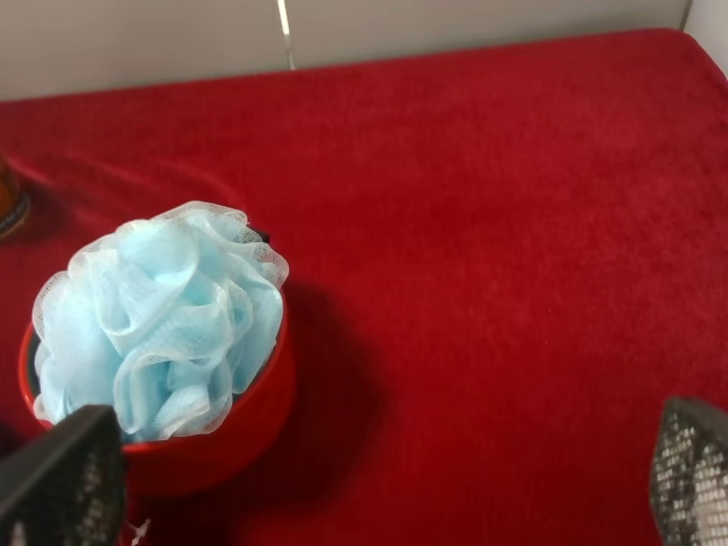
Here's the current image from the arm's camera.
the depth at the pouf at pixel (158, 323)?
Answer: Roughly 32.2 centimeters.
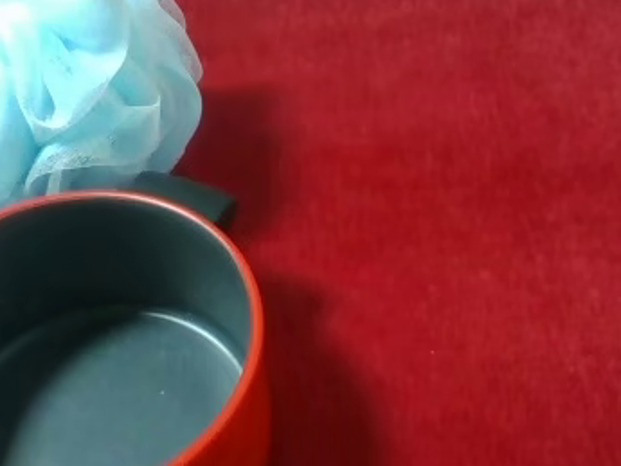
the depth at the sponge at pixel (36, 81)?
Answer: Roughly 44.0 centimeters.
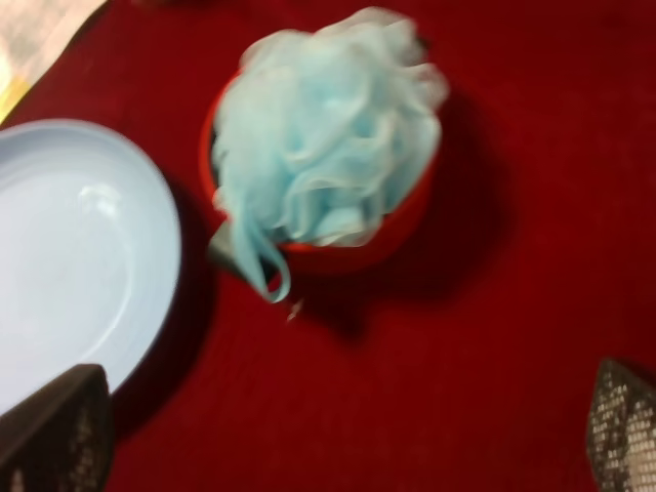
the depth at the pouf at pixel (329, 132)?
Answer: Roughly 31.5 centimeters.
